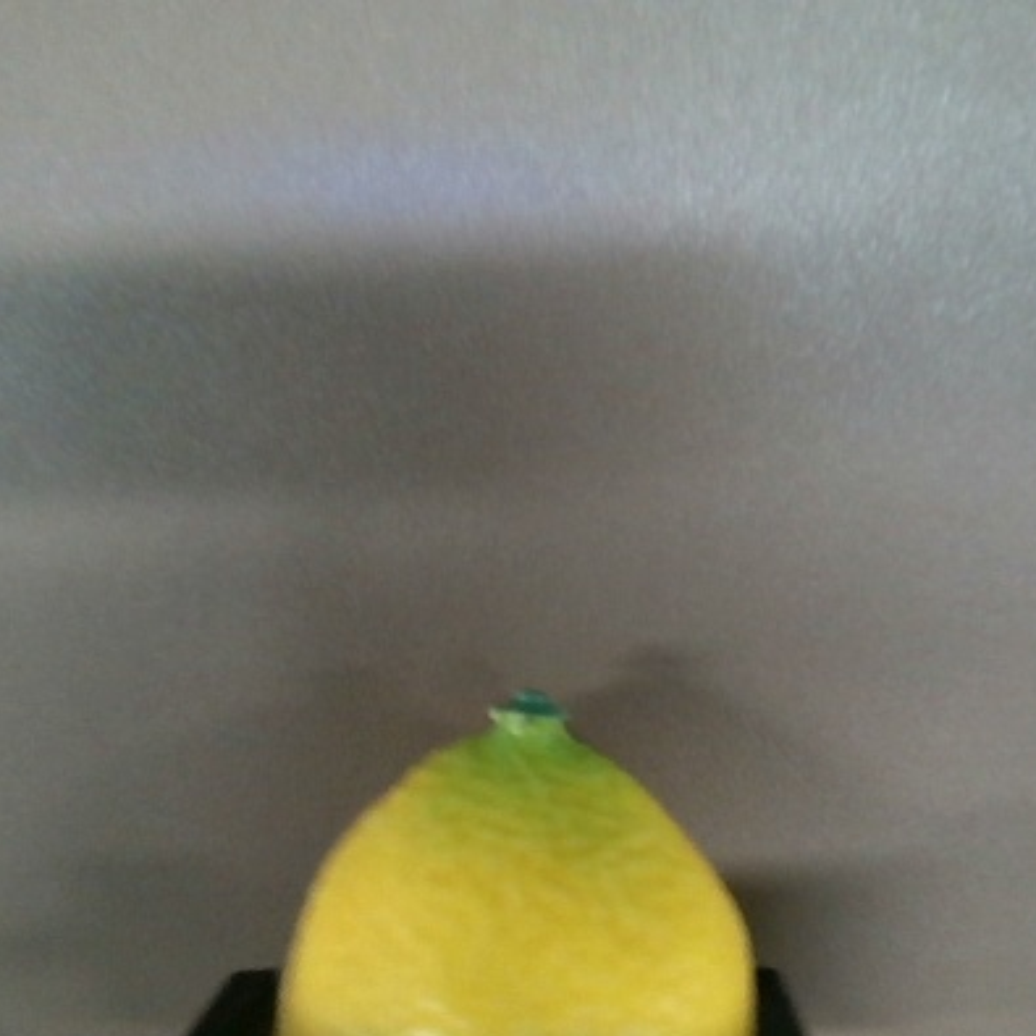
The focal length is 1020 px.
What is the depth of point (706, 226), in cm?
13.2
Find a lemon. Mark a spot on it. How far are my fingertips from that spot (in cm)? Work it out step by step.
Where the fingertips would meet: pixel (506, 1003), depth ≈ 16.4 cm
Lemon: pixel (518, 1024), depth ≈ 11.1 cm
Forward = object depth − fingertip depth = 11.1 − 16.4 = -5.3 cm
Right of the fingertips ≈ 0.5 cm
Down from the fingertips ≈ -1.7 cm
Straight-line distance = √(forward² + right² + down²) = √((-5.3)² + 0.5² + (-1.7)²) = 5.6 cm
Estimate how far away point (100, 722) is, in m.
0.158
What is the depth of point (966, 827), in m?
0.158
